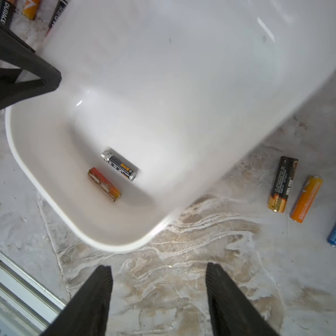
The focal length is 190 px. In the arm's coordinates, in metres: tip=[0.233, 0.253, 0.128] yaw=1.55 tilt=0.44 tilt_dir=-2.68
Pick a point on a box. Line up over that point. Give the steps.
Box: pixel (34, 174)
Spot straight below the gripper: (183, 207)
Gap right in the picture ≈ -0.119 m
Gap up in the picture ≈ 0.040 m
Picture right, in the arm's axes = (cos(yaw), sin(yaw)) = (cos(1.55), sin(1.55)) = (0.021, 1.000)
Picture up, in the arm's axes = (-sin(yaw), cos(yaw)) = (-1.000, 0.021)
Move = gap right · picture right + gap up · picture up = -0.119 · (0.021, 1.000) + 0.040 · (-1.000, 0.021) = (-0.042, -0.118) m
Target = tip + move = (0.233, 0.253) + (-0.042, -0.118) = (0.191, 0.135) m
Length of the move = √((-0.042)² + (-0.118)²) = 0.125 m
Lined up before moving (within 0.02 m)? 0.125 ≥ 0.02, so no
